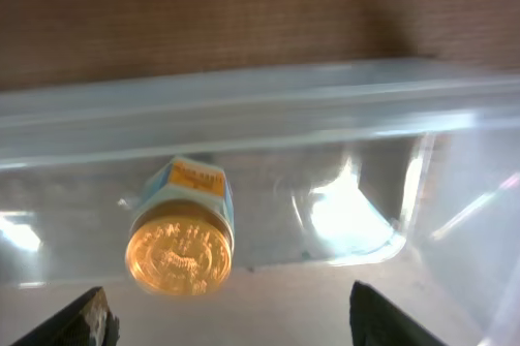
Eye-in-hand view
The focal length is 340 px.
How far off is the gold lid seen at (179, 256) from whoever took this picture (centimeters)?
Roughly 12.3 centimeters from the viewpoint.
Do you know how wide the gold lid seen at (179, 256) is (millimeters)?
38 millimeters wide.
